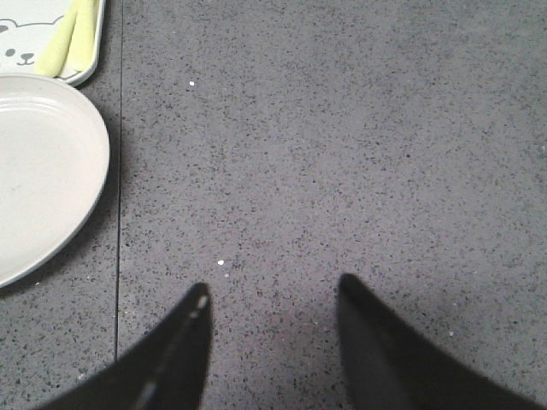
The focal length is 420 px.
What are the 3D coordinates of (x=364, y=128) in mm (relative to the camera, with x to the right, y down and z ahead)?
(81, -58, 363)

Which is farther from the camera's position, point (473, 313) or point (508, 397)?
point (473, 313)

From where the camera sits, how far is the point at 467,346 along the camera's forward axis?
10.86 inches

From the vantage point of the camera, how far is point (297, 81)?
39.0cm

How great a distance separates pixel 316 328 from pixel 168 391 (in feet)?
0.730

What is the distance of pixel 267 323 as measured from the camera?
283 millimetres

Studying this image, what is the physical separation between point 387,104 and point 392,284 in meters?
0.165

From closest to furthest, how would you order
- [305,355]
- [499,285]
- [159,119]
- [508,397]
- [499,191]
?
[508,397] → [305,355] → [499,285] → [499,191] → [159,119]

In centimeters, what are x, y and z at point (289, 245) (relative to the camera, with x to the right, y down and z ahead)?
(1.4, 3.7, 31.0)

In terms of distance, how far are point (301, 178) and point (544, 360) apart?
20.4 cm

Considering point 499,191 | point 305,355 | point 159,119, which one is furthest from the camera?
point 159,119

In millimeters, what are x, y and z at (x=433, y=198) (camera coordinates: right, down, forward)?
(127, 3, 329)

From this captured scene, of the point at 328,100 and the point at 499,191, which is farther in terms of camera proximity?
the point at 328,100

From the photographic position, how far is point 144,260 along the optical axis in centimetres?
30.4

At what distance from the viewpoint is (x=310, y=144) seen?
35.5cm

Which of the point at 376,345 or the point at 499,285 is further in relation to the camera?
the point at 499,285

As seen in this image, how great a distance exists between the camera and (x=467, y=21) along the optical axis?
1.410 ft

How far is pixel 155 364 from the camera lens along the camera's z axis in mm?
75

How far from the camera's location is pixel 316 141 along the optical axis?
0.357 metres

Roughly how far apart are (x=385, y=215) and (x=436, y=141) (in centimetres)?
8.7

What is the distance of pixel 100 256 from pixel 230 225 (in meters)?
0.096

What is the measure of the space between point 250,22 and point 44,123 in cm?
21.8

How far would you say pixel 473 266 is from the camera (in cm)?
30.3
